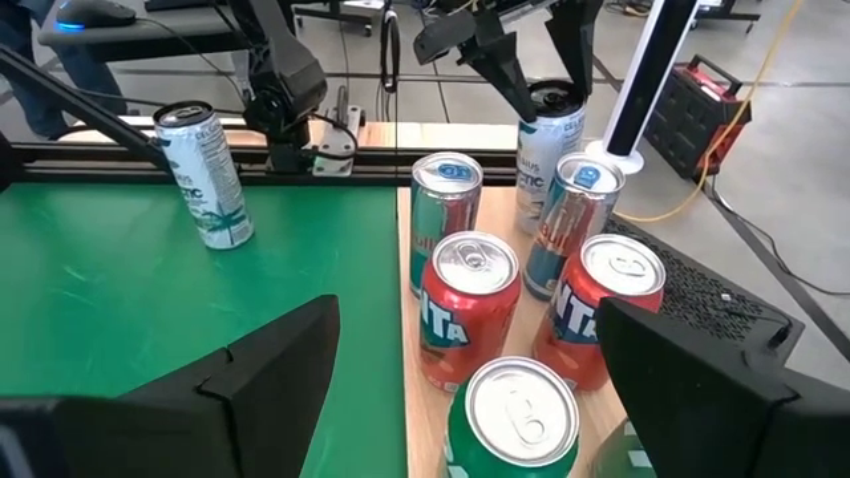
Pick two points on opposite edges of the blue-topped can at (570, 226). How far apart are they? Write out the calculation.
Real span ≈ 13.5 cm
Opposite edges: (544, 299), (596, 158)
Span in pixels = √((596 - 544)² + (299 - 158)²) = 150 px
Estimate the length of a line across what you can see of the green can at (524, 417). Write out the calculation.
Real span ≈ 6.2 cm
Opposite edges: (449, 417), (578, 417)
Span in pixels = 578 - 449 = 129 px
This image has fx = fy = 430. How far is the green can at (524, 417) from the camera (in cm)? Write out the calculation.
Distance from the camera = focal length · real span / span in pixels = 430 · 6.2 / 129 = 20.7 cm
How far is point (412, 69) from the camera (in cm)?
295.9
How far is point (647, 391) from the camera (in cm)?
8.5
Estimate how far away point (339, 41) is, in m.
3.28
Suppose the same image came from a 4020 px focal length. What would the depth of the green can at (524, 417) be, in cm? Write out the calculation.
Distance from the camera = focal length · real span / span in pixels = 4020 · 6.2 / 129 = 193.2 cm
